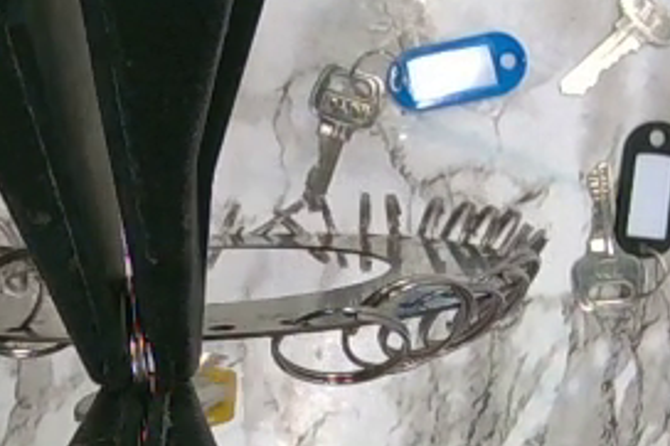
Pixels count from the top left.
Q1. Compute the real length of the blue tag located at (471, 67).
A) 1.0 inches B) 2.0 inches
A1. B)

